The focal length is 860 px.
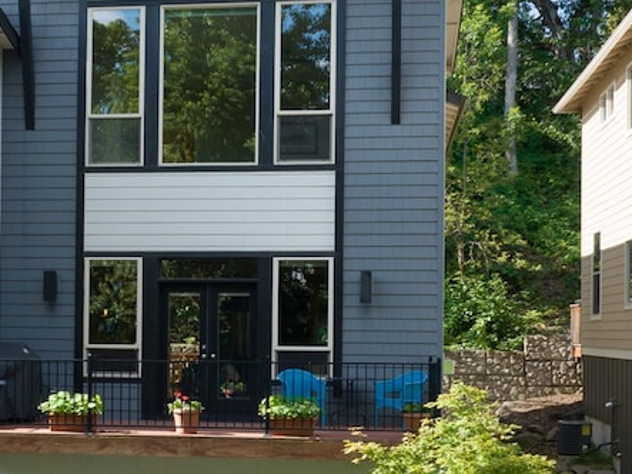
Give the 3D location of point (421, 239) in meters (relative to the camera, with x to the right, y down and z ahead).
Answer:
(1.26, 0.05, 10.72)

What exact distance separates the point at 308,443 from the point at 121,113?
198 inches

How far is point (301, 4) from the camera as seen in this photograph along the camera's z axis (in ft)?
36.8

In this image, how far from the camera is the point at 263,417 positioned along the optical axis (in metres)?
9.57

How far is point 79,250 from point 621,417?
9.92 m

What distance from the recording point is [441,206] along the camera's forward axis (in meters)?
10.8

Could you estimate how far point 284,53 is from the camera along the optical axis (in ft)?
36.9

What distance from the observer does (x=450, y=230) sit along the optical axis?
26517 mm

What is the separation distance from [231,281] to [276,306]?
2.13 ft

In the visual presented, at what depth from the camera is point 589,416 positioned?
1821 cm

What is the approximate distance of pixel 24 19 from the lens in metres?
11.2

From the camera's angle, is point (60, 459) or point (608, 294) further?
point (608, 294)

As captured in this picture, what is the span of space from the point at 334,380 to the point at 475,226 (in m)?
17.4

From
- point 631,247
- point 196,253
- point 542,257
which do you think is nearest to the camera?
point 196,253

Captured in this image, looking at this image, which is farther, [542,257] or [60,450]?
[542,257]

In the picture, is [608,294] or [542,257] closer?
[608,294]

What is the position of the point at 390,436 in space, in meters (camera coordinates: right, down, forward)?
(0.81, 2.22, 9.52)

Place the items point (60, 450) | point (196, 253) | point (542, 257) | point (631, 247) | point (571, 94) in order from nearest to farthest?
point (60, 450) < point (196, 253) < point (631, 247) < point (571, 94) < point (542, 257)

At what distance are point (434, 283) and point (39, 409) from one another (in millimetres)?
5096

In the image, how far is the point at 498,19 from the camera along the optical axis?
97.1 feet

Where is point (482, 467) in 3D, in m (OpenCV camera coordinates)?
(1.30, 1.82, 6.80)

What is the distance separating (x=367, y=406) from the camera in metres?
10.3

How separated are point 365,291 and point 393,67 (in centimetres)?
272
